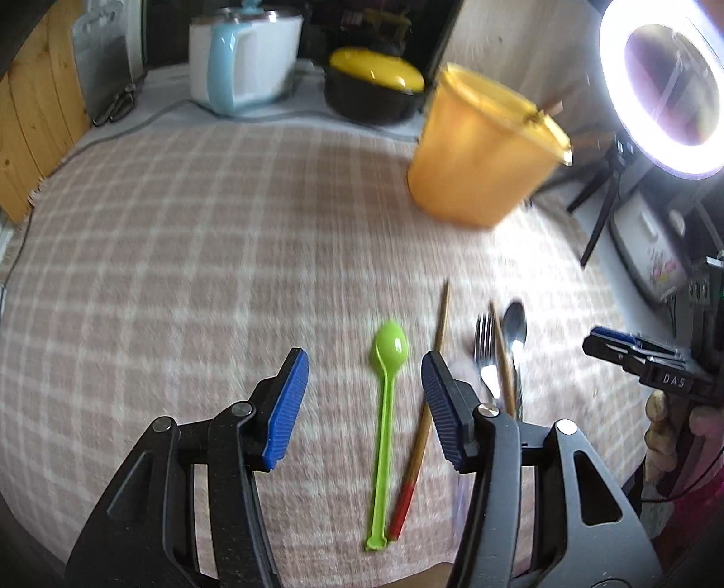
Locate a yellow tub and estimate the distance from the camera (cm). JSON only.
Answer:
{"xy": [479, 158], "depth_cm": 20.9}

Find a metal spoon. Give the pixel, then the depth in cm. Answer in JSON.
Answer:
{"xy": [515, 334], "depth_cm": 23.6}

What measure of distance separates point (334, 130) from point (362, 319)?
0.863 ft

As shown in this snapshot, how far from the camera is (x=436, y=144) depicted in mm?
227

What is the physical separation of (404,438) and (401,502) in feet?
0.160

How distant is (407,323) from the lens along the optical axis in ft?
0.719

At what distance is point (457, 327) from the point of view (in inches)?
9.02

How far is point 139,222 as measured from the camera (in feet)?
0.647

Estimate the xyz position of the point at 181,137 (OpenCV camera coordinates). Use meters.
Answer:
(-0.234, -0.191, 0.264)

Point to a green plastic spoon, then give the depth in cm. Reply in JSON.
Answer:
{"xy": [385, 407], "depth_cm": 18.1}

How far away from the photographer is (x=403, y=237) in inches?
10.33

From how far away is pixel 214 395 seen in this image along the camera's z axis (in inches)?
6.15

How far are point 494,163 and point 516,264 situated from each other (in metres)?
0.132

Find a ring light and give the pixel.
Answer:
(665, 86)

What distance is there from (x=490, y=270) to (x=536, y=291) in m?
0.071

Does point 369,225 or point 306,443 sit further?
point 369,225

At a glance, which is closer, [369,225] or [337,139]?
[369,225]

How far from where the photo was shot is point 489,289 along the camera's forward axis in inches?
10.22

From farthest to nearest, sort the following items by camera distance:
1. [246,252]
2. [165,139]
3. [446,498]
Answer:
[165,139], [246,252], [446,498]

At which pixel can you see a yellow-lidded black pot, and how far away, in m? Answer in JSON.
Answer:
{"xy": [375, 86], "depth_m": 0.290}

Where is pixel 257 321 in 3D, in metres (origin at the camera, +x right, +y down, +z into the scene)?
(-0.076, 0.026, 0.189)

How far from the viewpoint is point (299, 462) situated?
0.150m

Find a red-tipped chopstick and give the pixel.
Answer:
[425,415]
